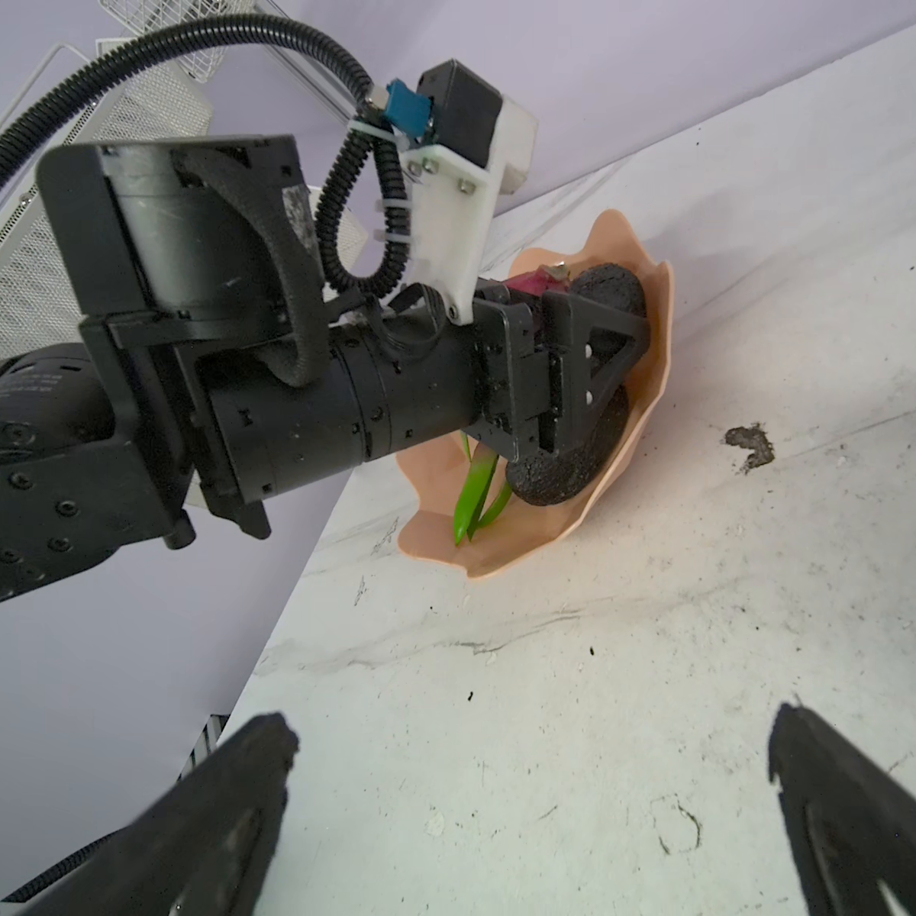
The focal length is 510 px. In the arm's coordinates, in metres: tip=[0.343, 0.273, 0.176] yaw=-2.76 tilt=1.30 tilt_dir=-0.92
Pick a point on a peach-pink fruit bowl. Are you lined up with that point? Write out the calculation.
Peach-pink fruit bowl: pixel (662, 333)
Going straight down, the gripper lands at: (839, 841)
Offset right in the picture ≈ 0.007 m, ignoring height (the point only appears left of the landing spot because of the viewpoint)
Offset up in the picture ≈ 0.211 m
Picture right, in the arm's axes = (cos(yaw), sin(yaw)) = (cos(-2.76), sin(-2.76)) = (-0.928, -0.372)
Picture up, in the arm's axes = (-sin(yaw), cos(yaw)) = (0.372, -0.928)
Move = offset right × picture right + offset up × picture up = 0.007 × (-0.928, -0.372) + 0.211 × (0.372, -0.928) = (0.072, -0.198) m
Target = tip + move = (0.343, 0.273) + (0.072, -0.198) = (0.415, 0.075) m
Distance to move = √(0.072² + (-0.198)²) = 0.211 m
Lined up (within 0.02 m)? 0.211 ≥ 0.02, so no
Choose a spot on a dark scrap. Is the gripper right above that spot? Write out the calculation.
Dark scrap: pixel (749, 440)
Going straight down, the gripper lands at: (839, 841)
Offset right in the picture ≈ 0.018 m, ignoring height (the point only appears left of the landing spot because of the viewpoint)
Offset up in the picture ≈ 0.164 m
Picture right, in the arm's axes = (cos(yaw), sin(yaw)) = (cos(-2.76), sin(-2.76)) = (-0.928, -0.372)
Picture up, in the arm's axes = (-sin(yaw), cos(yaw)) = (0.372, -0.928)
Move = offset right × picture right + offset up × picture up = 0.018 × (-0.928, -0.372) + 0.164 × (0.372, -0.928) = (0.044, -0.159) m
Target = tip + move = (0.343, 0.273) + (0.044, -0.159) = (0.387, 0.114) m
Distance to move = √(0.044² + (-0.159)²) = 0.165 m
Lined up (within 0.02 m)? 0.165 ≥ 0.02, so no
